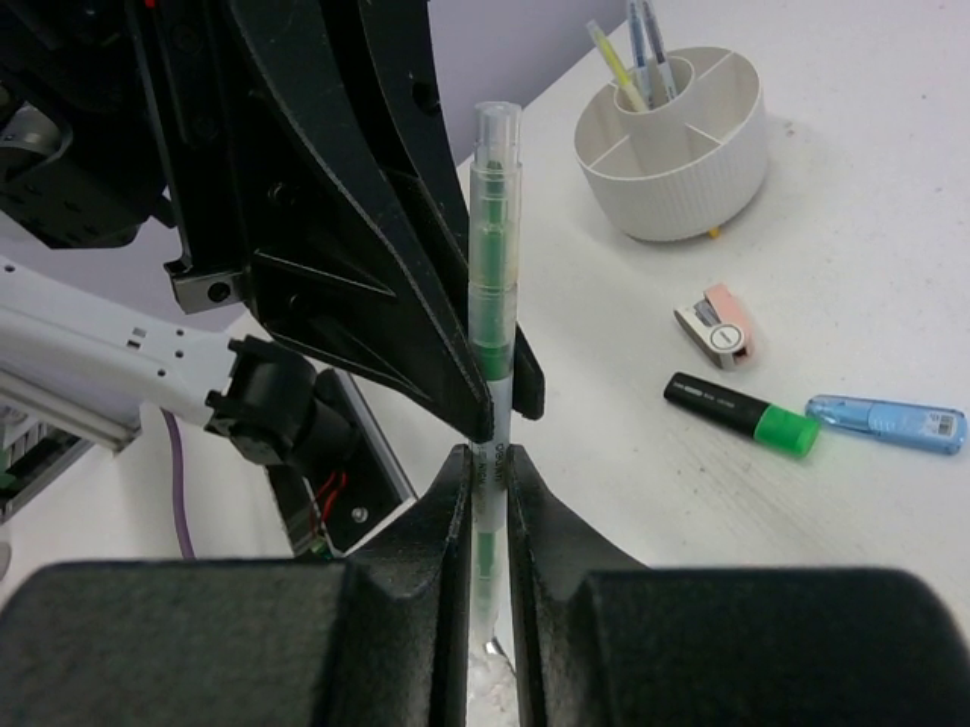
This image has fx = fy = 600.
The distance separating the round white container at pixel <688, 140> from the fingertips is 393 millimeters.
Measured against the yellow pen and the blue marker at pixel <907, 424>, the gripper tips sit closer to the blue marker.
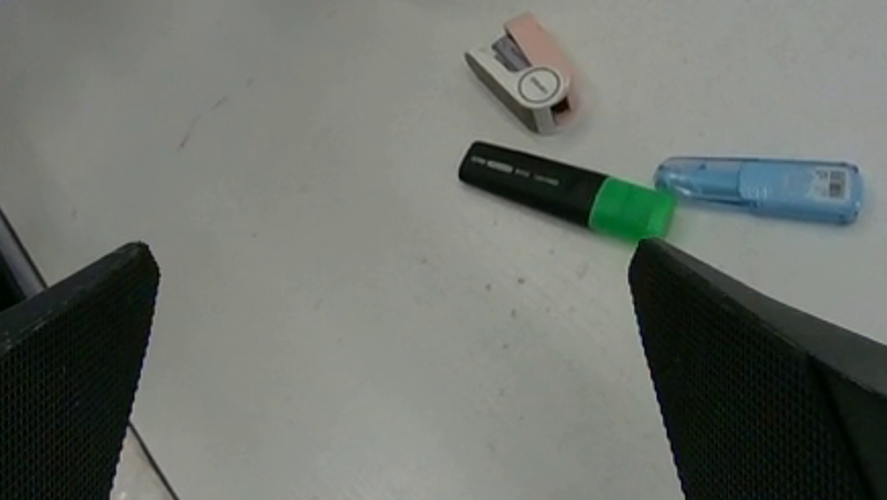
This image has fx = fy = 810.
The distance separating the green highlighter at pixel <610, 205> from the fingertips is 235 millimeters.
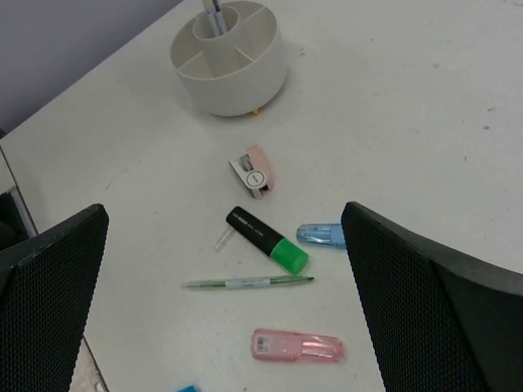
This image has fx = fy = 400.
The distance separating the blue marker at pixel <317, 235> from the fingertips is 291 millimeters.
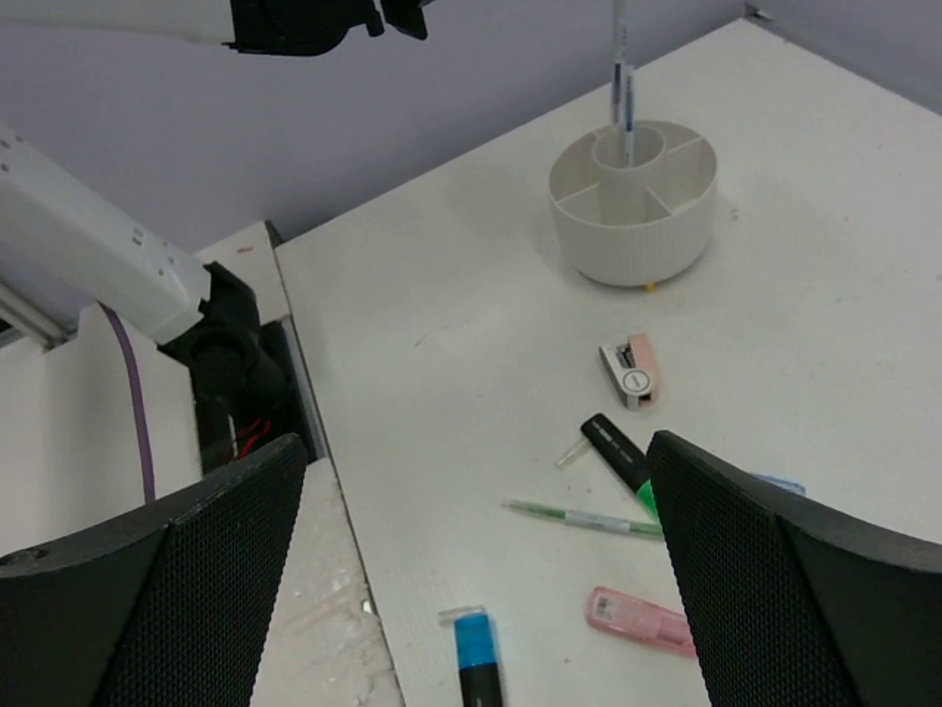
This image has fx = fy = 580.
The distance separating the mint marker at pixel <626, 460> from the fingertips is 319 millimeters.
